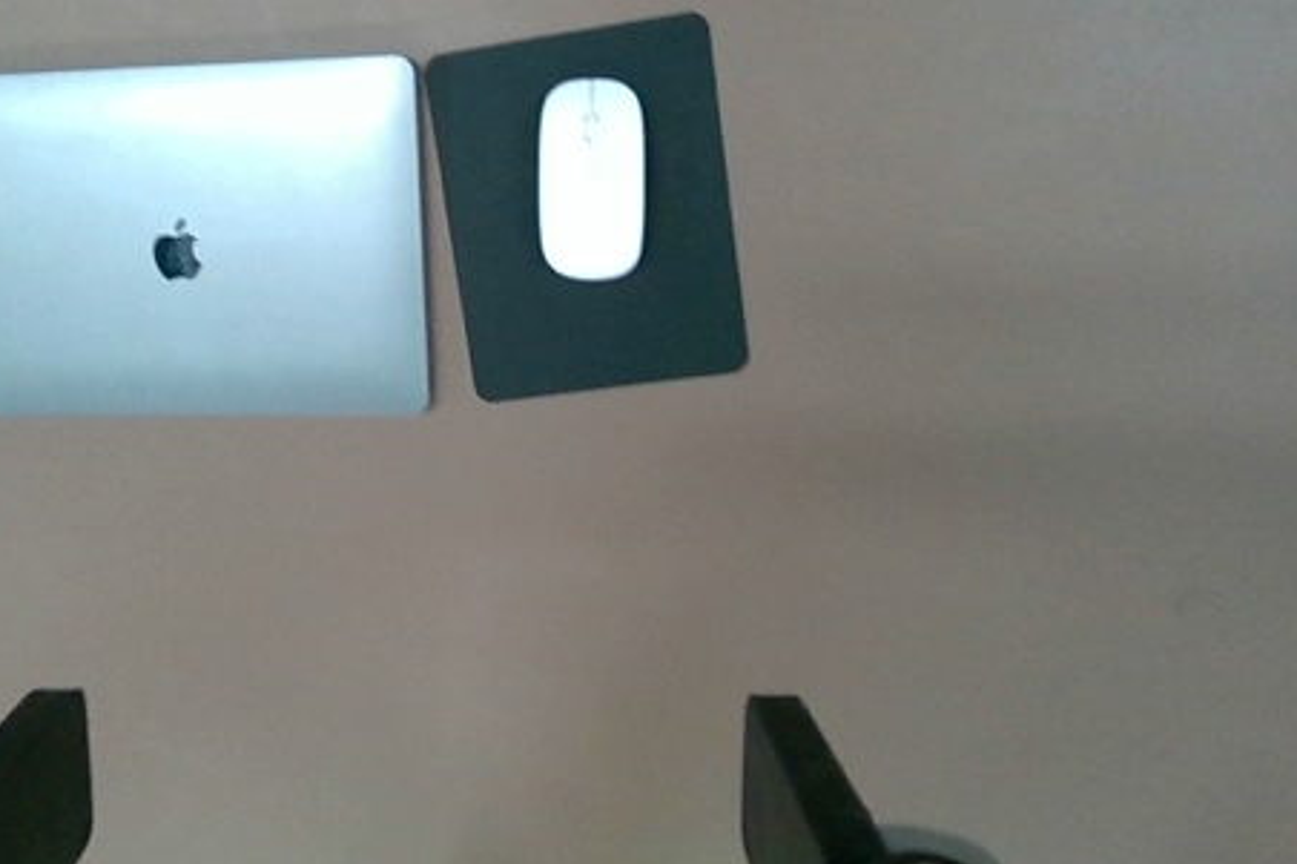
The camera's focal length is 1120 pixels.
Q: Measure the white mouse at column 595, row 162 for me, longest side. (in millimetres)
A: 114 millimetres
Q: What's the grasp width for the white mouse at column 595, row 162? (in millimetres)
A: 58 millimetres
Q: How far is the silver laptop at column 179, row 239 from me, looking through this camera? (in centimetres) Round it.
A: 67 centimetres
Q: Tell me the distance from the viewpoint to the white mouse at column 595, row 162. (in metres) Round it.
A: 0.63 metres
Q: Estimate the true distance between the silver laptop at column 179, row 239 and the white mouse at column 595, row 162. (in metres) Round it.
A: 0.25 metres
